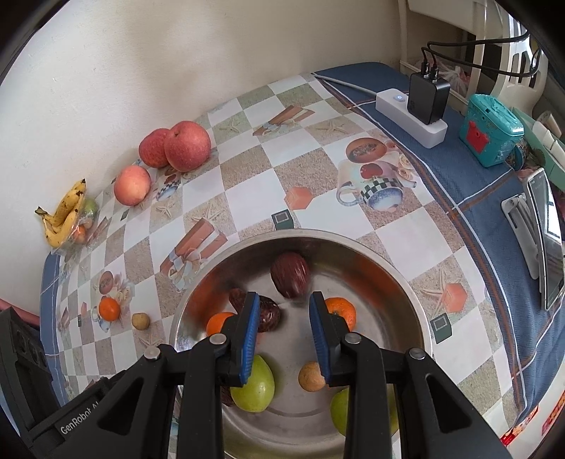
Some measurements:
grip width for the dark wrinkled fruit at (289, 270): 1.3 in
distance from camera to the small tan fruit at (310, 380): 6.0 in
measured depth of the steel bowl: 6.0 in
